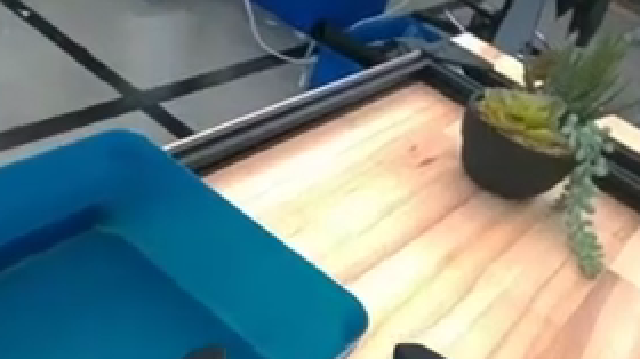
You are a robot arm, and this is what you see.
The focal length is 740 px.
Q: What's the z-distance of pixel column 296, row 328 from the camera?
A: 0.387 metres
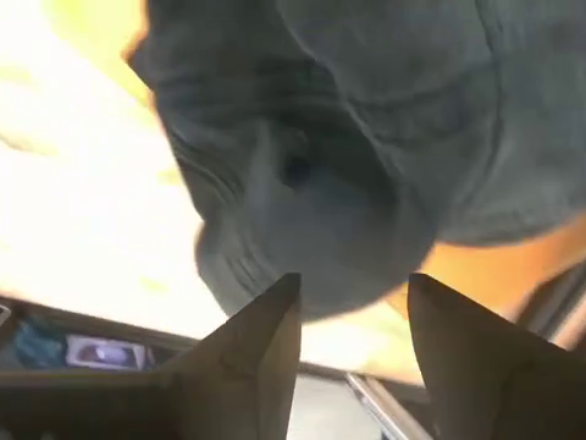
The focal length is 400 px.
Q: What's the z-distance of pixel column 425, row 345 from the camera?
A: 0.089 metres
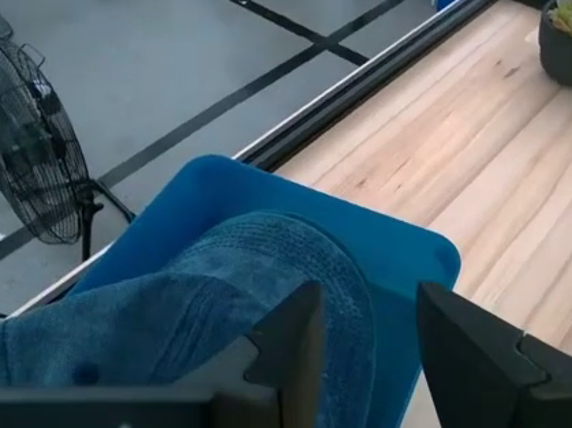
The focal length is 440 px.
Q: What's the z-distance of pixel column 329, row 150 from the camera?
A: 0.380 metres
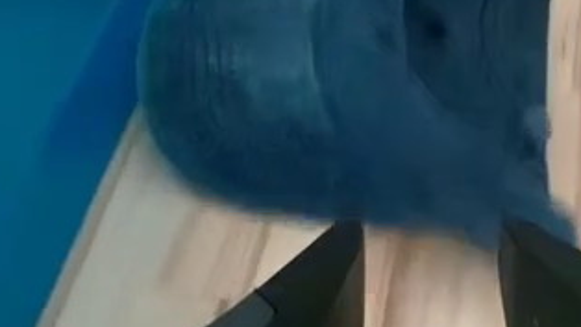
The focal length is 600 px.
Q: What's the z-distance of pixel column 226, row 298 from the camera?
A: 0.252 metres
